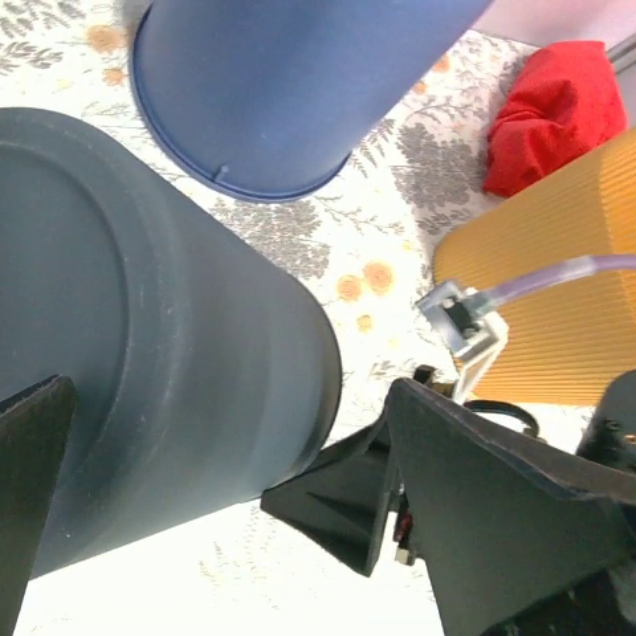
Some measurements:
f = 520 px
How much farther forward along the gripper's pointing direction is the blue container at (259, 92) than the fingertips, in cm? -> about 28.4 centimeters
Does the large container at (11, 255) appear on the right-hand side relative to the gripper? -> no
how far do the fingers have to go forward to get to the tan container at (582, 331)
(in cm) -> about 17.4 centimeters
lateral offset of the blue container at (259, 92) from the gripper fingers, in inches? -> right 0.6 inches
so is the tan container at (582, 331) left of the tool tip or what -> no
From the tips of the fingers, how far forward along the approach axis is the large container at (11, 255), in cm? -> about 3.5 centimeters
